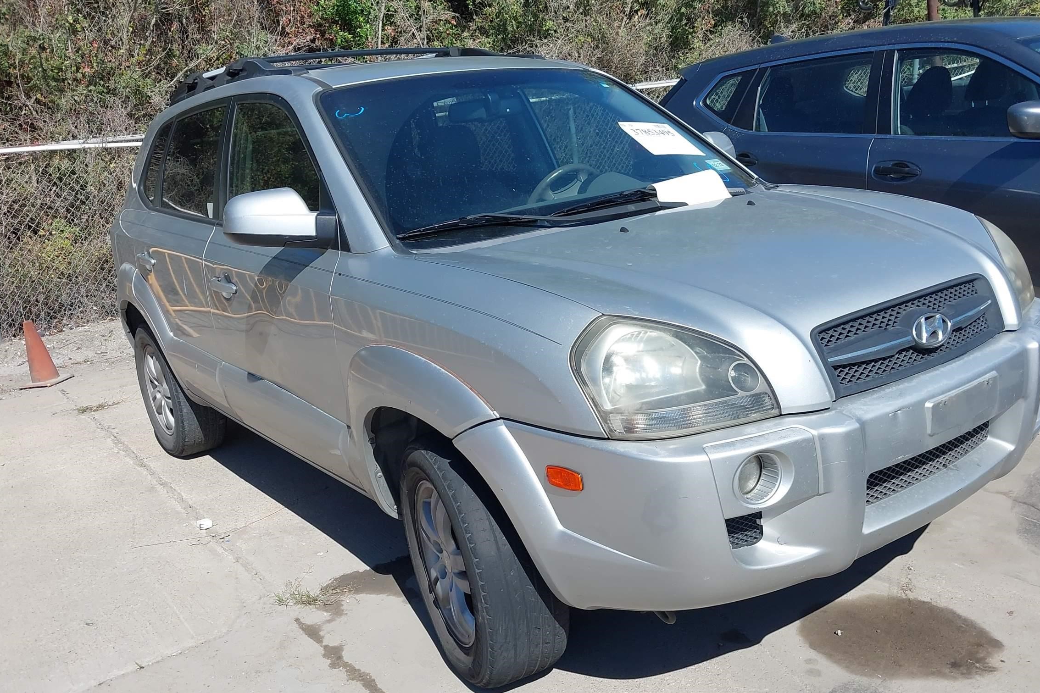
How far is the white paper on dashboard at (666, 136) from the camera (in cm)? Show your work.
Edges: (618, 122), (703, 154)
Physical size: about 35.4 cm
Size in pixels = sqrt((703 - 618)^2 + (154 - 122)^2) = 91 px
Focal length: about 1030 px
Depth = focal length * physical size / size in pixels = 1030 * 35.4 / 91 = 400.7 cm
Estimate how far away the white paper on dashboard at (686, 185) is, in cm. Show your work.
Edges: (656, 198), (724, 182)
Physical size: about 25.1 cm
Size in pixels = sqrt((724 - 656)^2 + (198 - 182)^2) = 70 px
Depth = focal length * physical size / size in pixels = 1030 * 25.1 / 70 = 369.3 cm
